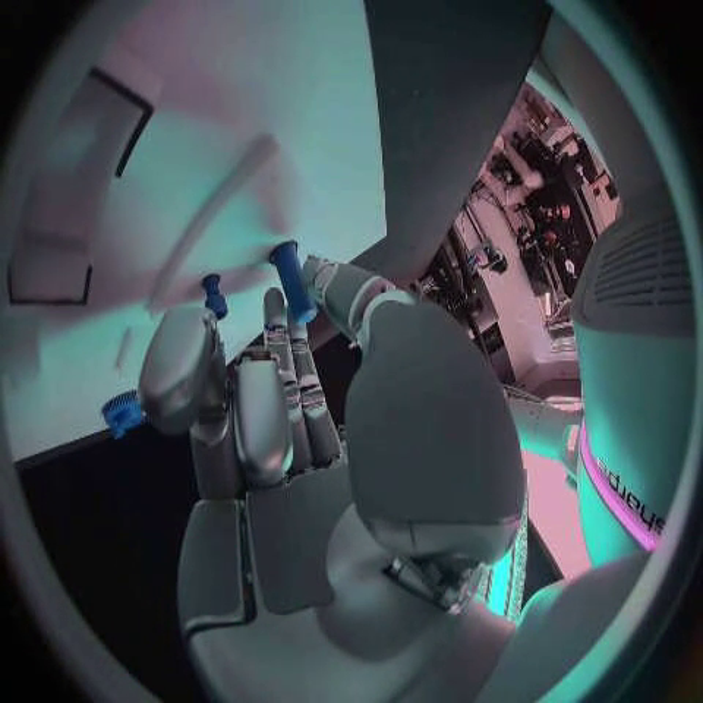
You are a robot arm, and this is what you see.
> Depth estimate for the spot at pixel (437, 198), please.
~18.9 cm.
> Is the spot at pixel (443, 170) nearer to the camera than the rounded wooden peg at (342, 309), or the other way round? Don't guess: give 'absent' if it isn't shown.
absent
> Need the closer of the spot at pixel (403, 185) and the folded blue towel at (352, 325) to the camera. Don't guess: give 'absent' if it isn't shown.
absent
> Where in the image do you see a short blue peg, and how far from the camera (in centimetres)? Don't guess: give 'absent' if it isn't shown.
(292, 277), 11.6 cm
> distance camera the spot at pixel (365, 134)
~8.1 cm.
